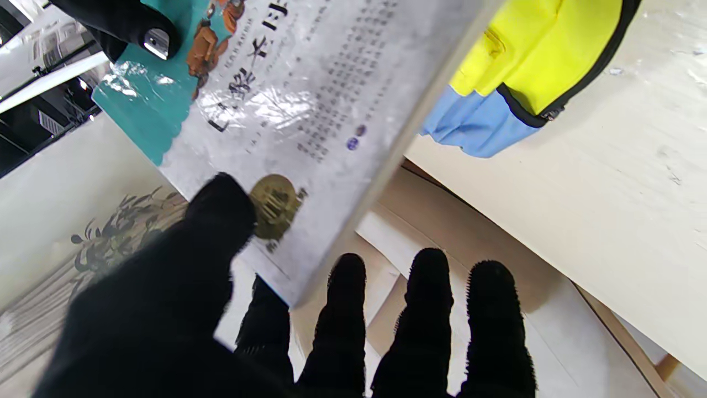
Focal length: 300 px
the spot at pixel (126, 106) camera range:
18 centimetres
the spot at pixel (117, 114) camera range:
18 centimetres
the spot at pixel (71, 261) camera range:
74 centimetres
the spot at pixel (582, 120) camera range:
28 centimetres
